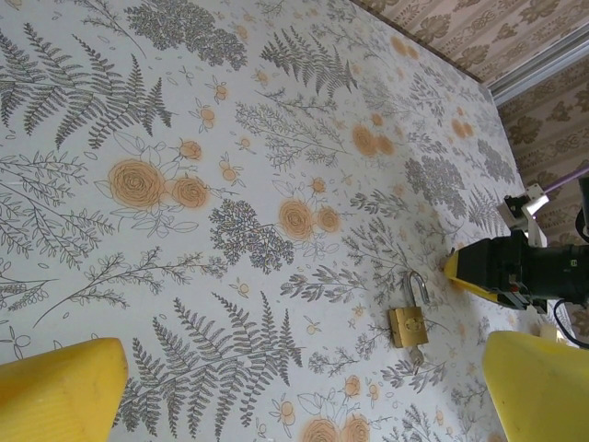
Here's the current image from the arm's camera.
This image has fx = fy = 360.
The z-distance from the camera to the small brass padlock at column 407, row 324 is thirty-seven centimetres.
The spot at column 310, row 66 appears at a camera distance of forty-five centimetres.
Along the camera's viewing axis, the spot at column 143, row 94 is thirty centimetres out.
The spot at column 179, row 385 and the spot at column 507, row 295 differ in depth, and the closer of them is the spot at column 179, row 385.
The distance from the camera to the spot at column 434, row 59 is sixty-nine centimetres.
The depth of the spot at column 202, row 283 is twenty-seven centimetres.
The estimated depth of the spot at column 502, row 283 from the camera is thirty-eight centimetres.
